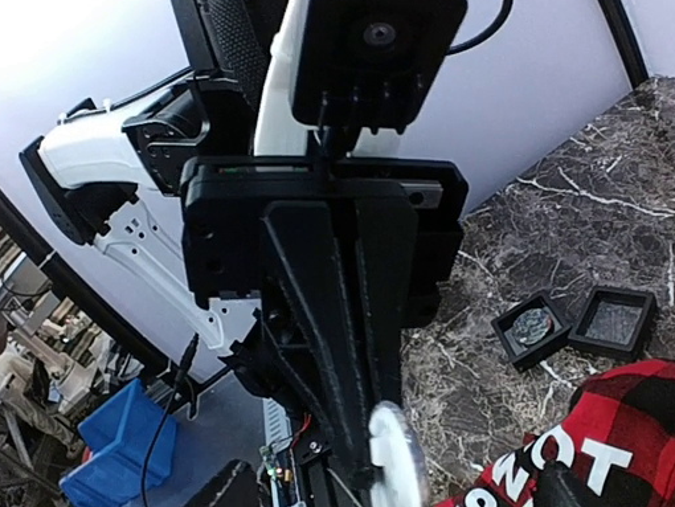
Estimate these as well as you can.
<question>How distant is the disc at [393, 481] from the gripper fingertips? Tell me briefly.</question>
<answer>The gap between the jaw tips and the disc at [393, 481] is about 4 mm.</answer>
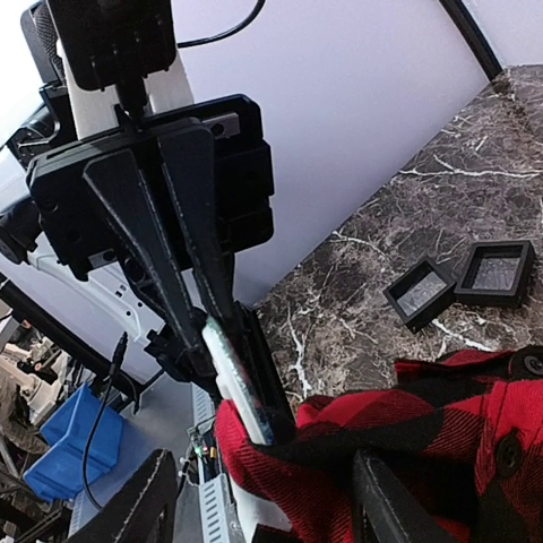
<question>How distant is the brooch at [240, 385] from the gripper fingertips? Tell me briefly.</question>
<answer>The gap between the jaw tips and the brooch at [240, 385] is about 27 mm.</answer>
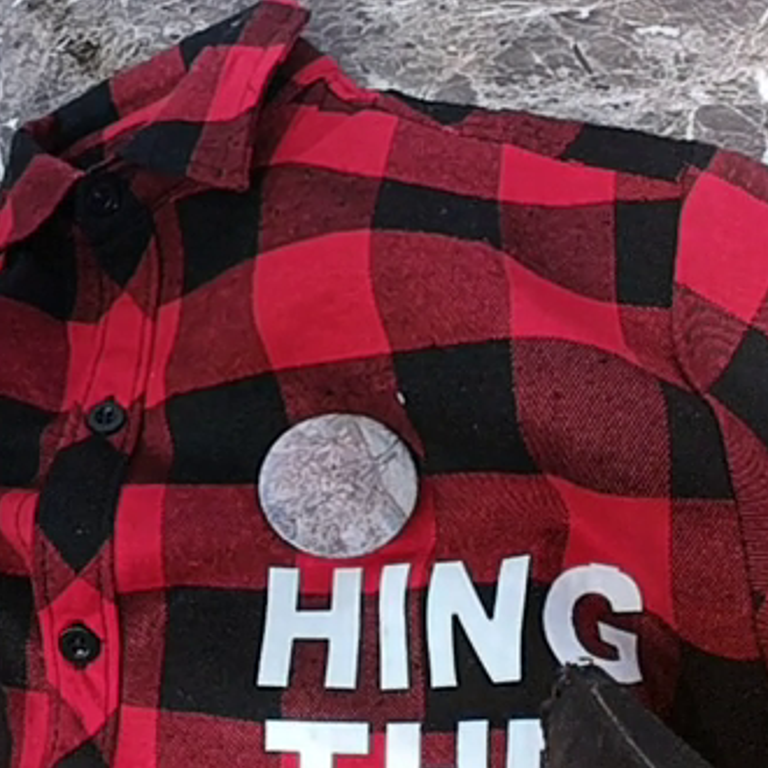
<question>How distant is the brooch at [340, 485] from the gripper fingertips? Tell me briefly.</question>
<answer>The gap between the jaw tips and the brooch at [340, 485] is about 122 mm.</answer>
